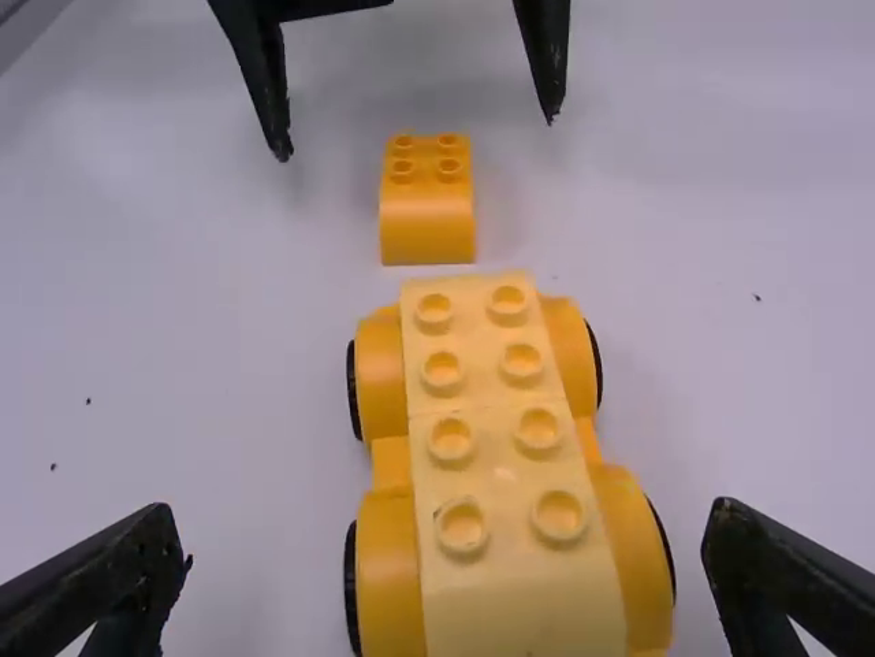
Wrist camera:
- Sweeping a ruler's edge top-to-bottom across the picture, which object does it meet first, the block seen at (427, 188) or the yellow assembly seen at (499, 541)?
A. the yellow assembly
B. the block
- B. the block
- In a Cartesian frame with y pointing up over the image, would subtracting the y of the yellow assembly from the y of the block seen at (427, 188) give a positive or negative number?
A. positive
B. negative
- A. positive
